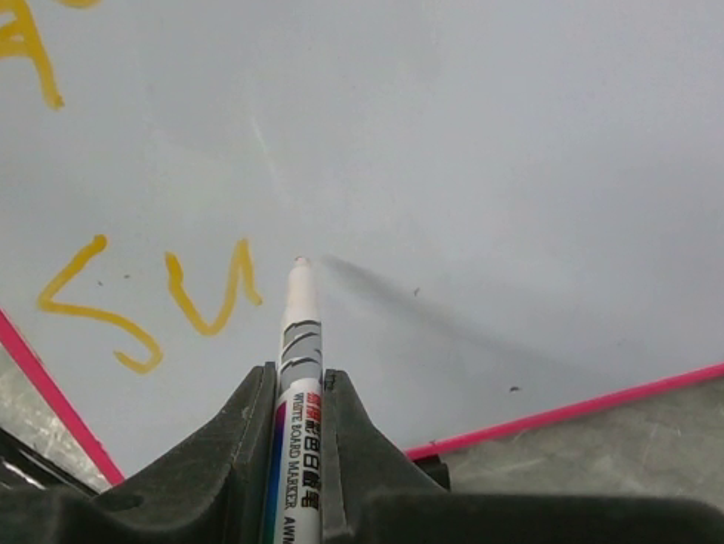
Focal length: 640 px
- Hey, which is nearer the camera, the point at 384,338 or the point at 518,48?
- Comparing the point at 384,338 with the point at 518,48, the nearer to the camera is the point at 518,48.
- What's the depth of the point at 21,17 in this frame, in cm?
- Seen from the camera, the point at 21,17 lies at a depth of 14.6 cm.
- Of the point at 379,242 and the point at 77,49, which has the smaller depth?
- Looking at the point at 379,242 and the point at 77,49, what sits nearer the lens is the point at 77,49.
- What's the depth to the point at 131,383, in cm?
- The point at 131,383 has a depth from the camera of 21.6 cm.
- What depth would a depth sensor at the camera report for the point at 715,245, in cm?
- The point at 715,245 lies at roughly 22.8 cm from the camera.
